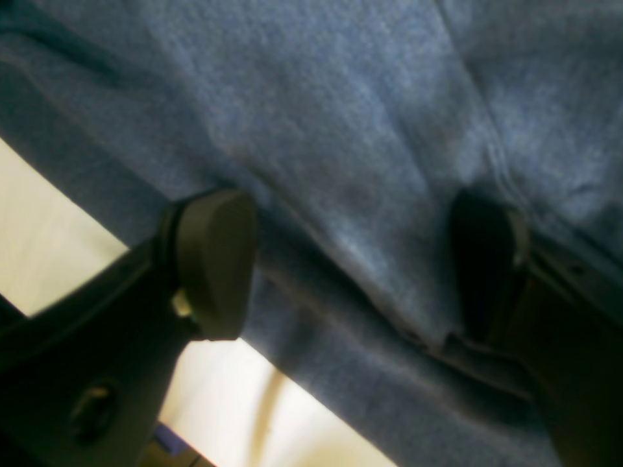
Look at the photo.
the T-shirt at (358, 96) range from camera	99 mm
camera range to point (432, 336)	104 mm
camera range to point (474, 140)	95 mm
